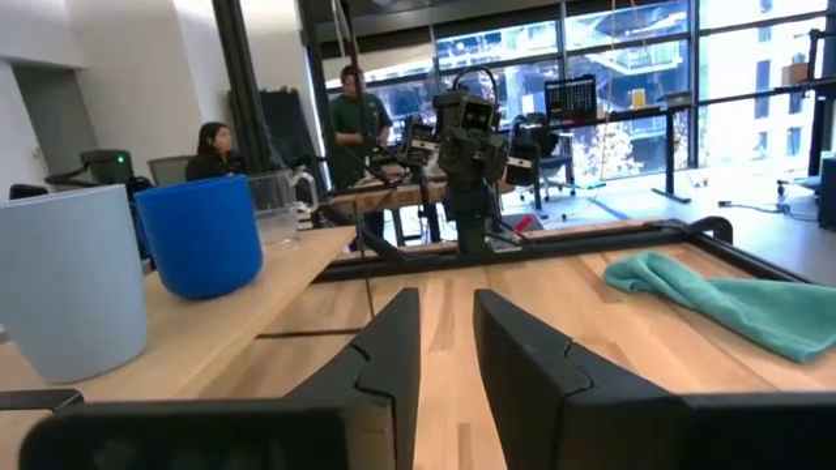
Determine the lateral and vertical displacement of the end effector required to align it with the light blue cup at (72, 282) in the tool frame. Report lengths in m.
left by 0.190 m; down by 0.045 m
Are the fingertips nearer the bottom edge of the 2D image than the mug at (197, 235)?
yes
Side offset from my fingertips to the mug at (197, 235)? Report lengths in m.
left by 0.176 m
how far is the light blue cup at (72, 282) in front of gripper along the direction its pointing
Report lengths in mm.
100 mm
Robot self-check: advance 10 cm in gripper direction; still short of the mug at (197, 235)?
yes
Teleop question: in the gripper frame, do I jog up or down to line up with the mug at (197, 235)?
down
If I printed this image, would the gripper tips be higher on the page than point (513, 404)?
yes
